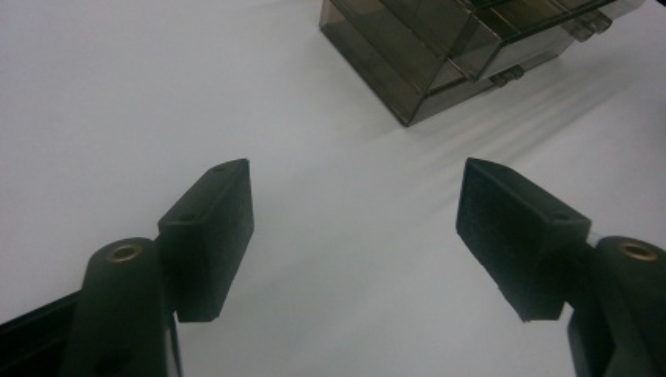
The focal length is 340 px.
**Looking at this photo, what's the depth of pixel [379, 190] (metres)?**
0.244 metres

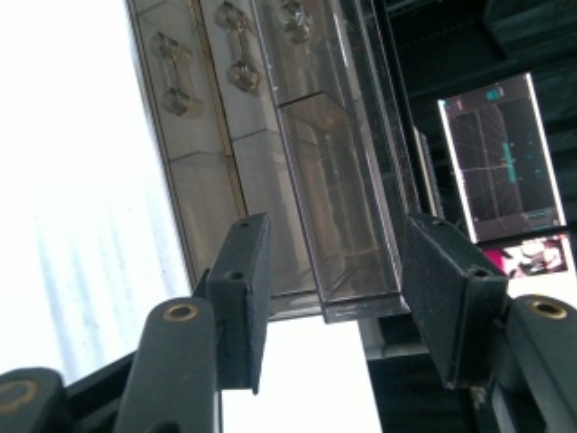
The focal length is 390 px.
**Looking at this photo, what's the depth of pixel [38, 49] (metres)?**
0.141 metres

